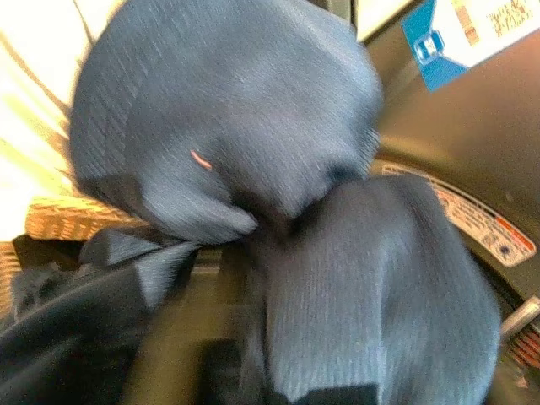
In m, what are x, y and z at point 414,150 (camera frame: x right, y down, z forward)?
(0.110, -0.041, 0.246)

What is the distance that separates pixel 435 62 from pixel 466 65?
2.0 centimetres

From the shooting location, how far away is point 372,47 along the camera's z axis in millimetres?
255

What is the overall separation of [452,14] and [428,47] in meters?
0.022

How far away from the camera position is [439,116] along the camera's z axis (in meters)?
0.229

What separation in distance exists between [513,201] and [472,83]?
0.079 metres

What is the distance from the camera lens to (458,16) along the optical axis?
0.211 m

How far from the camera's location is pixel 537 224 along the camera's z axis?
0.648 feet

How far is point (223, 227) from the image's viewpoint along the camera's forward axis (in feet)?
0.314

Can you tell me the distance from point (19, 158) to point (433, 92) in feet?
1.043

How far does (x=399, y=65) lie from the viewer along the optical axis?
0.242 m

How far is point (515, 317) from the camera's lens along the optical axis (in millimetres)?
214

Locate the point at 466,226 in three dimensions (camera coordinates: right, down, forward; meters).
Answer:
(0.138, 0.015, 0.229)

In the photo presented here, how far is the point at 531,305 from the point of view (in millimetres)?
207

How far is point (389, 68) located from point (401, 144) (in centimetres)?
5.8

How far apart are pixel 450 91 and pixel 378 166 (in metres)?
0.074

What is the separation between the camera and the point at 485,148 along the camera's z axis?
21.1 centimetres

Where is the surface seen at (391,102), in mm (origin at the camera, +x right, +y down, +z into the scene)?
(95, -79, 252)
